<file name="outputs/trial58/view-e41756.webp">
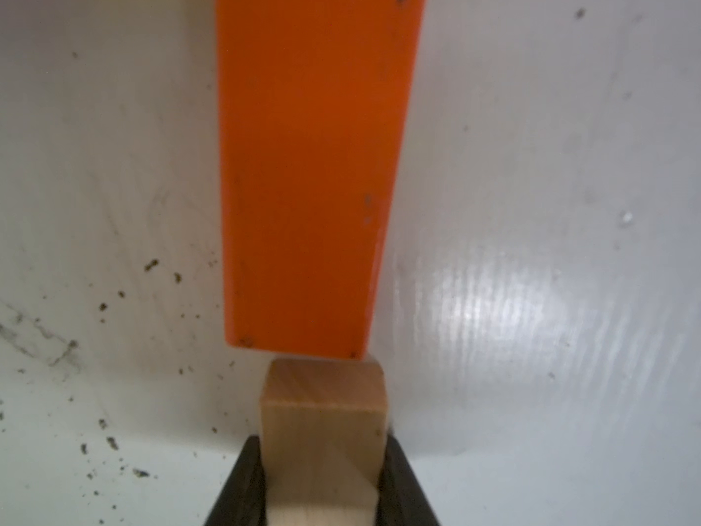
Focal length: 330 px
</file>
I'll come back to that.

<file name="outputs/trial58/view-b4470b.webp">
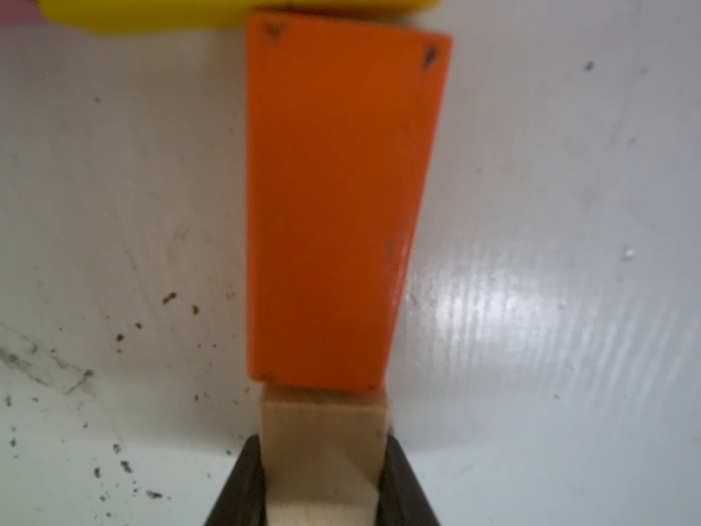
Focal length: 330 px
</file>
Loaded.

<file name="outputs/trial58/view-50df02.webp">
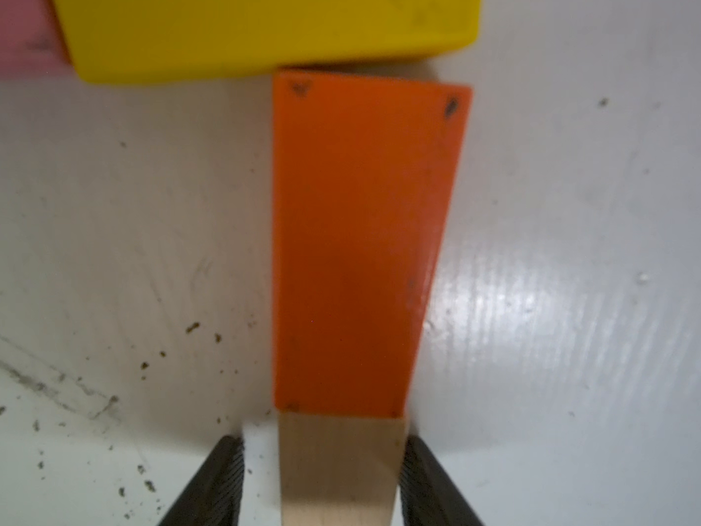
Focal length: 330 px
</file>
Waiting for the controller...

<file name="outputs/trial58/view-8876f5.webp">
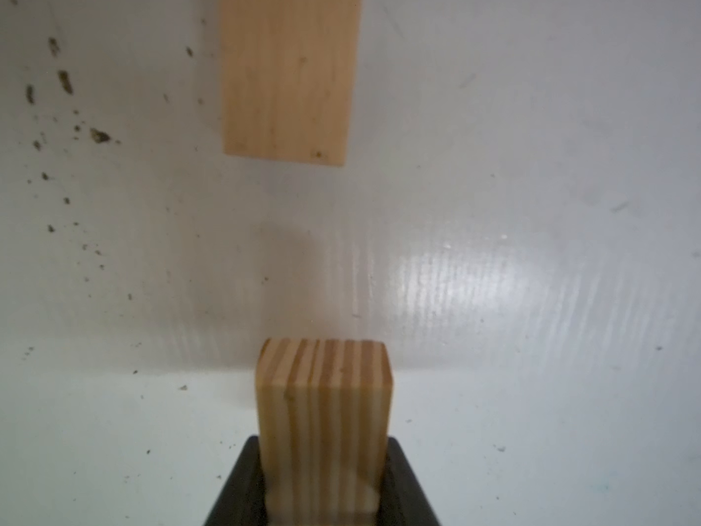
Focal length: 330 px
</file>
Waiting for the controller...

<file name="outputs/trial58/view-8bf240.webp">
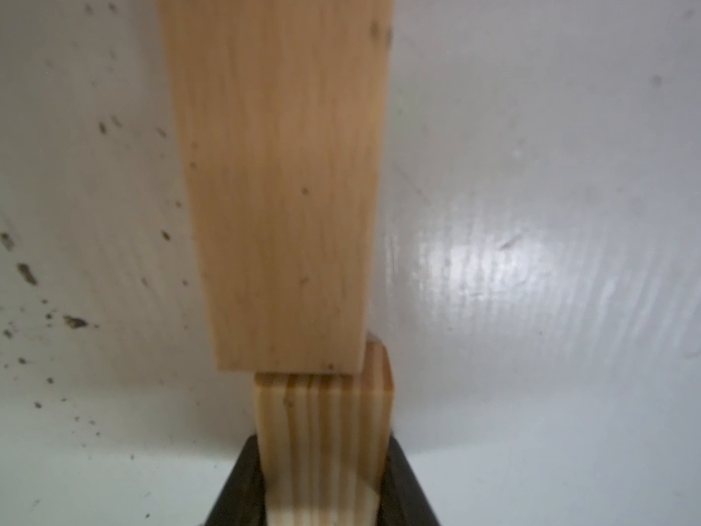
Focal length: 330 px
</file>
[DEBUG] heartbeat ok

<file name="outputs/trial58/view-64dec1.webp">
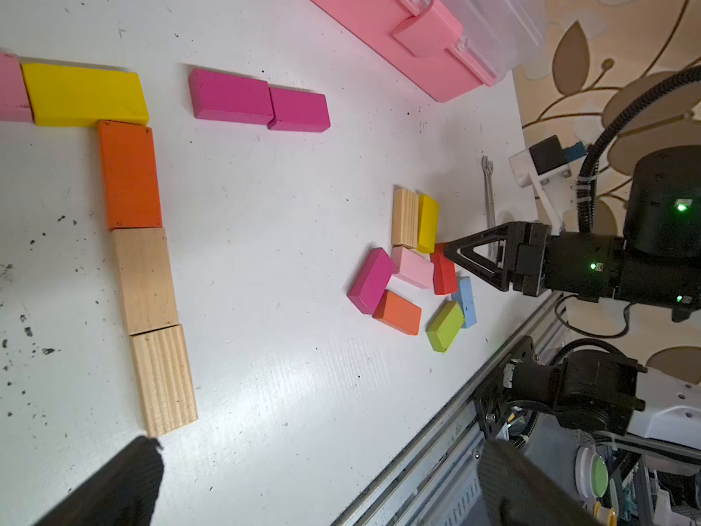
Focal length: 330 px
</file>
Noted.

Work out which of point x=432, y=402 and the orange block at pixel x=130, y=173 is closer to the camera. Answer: the orange block at pixel x=130, y=173
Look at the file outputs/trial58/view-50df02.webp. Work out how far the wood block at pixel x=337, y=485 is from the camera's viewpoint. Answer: around 0.078 metres
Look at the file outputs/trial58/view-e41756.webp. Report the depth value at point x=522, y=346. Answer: around 0.084 metres
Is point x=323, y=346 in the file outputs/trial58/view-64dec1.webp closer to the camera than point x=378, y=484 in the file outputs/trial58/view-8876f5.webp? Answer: no
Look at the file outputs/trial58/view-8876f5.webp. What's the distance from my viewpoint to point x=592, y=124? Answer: around 0.093 metres
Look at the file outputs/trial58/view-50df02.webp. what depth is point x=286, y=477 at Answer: around 0.077 metres
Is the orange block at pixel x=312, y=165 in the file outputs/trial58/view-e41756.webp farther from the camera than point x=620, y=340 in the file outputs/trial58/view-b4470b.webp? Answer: no
